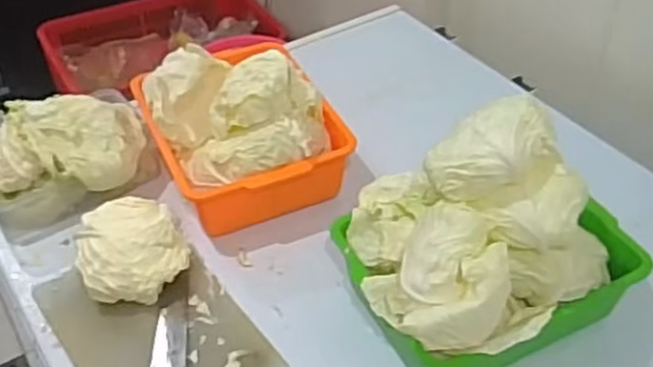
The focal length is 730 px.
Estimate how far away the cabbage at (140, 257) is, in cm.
89.6
